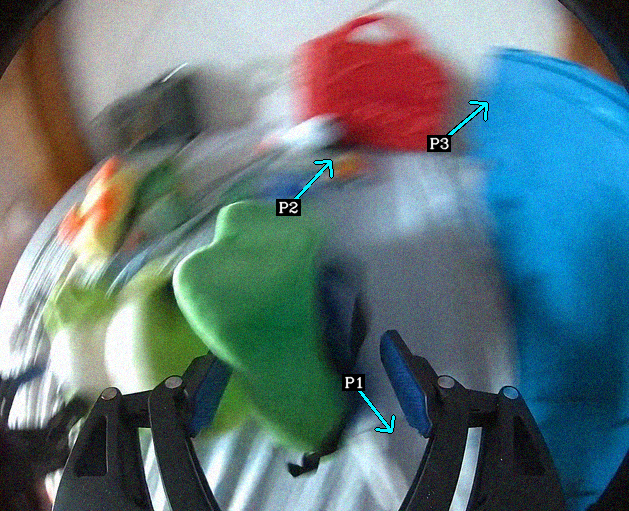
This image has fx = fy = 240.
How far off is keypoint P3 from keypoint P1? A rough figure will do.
0.48 metres

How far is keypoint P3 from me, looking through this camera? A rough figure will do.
0.25 metres

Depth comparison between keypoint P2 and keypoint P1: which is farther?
keypoint P2

